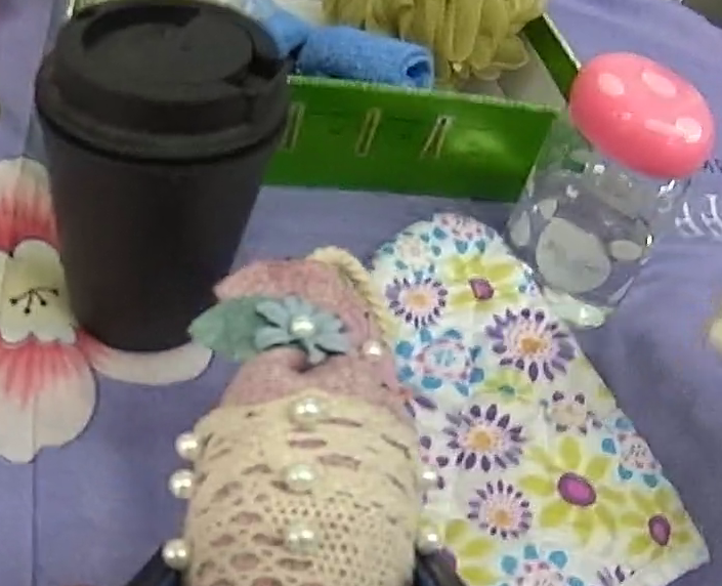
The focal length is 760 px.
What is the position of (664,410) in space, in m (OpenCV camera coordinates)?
(0.146, 0.053, 0.344)

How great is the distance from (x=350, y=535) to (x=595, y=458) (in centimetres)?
18.8

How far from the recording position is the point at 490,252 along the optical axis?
0.355 meters

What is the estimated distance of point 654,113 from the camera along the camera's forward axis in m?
0.294

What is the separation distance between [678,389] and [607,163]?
124 millimetres

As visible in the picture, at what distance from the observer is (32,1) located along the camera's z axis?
0.455 meters

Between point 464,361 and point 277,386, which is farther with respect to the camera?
point 464,361

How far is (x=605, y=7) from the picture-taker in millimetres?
636

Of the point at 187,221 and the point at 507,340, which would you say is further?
the point at 507,340

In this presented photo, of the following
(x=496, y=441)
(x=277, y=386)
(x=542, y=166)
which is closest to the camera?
(x=277, y=386)

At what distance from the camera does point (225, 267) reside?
28.8 cm

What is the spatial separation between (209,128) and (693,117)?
0.660 feet

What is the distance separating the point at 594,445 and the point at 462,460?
5.8 centimetres

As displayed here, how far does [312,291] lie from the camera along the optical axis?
0.162 m

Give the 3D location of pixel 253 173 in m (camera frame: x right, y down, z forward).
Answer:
(-0.035, -0.040, 0.252)

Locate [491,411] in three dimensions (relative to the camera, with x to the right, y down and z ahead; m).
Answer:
(0.050, 0.045, 0.287)

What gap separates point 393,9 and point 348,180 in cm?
10.8

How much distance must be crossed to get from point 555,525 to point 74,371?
0.190 meters

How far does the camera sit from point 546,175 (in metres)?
0.340

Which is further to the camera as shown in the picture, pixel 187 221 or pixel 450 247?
pixel 450 247

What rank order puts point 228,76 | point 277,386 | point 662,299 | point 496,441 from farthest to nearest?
1. point 662,299
2. point 496,441
3. point 228,76
4. point 277,386

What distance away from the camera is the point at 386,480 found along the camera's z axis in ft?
0.423

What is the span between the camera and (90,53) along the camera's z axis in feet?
0.742
